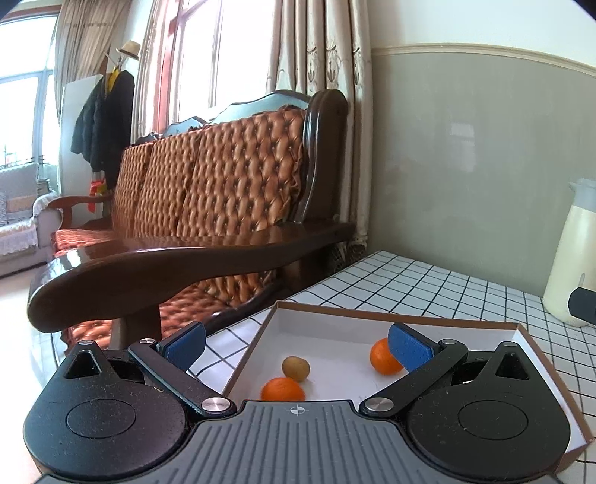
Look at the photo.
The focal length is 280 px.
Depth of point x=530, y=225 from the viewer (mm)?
The depth is 456 mm.
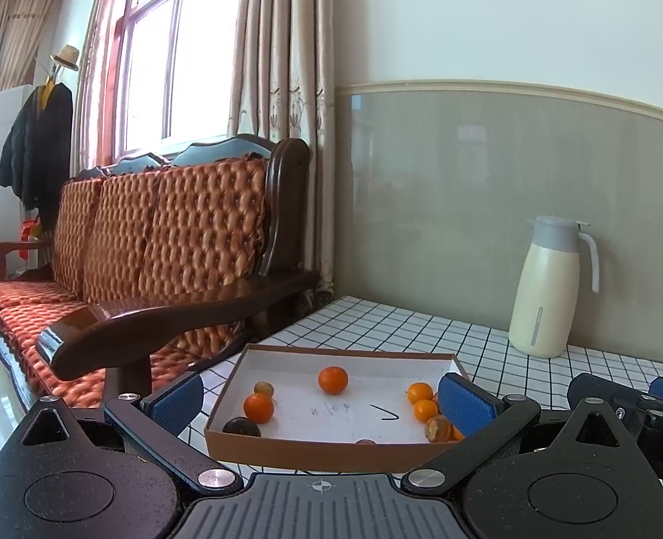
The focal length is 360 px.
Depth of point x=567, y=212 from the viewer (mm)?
The depth is 657 mm.
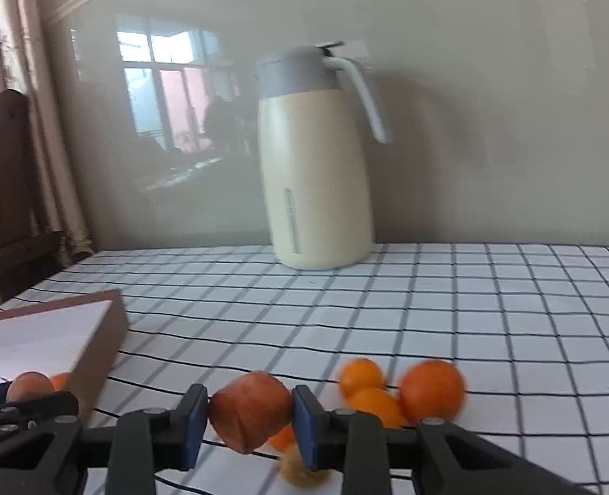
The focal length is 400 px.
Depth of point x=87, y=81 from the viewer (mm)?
The depth is 694 mm.
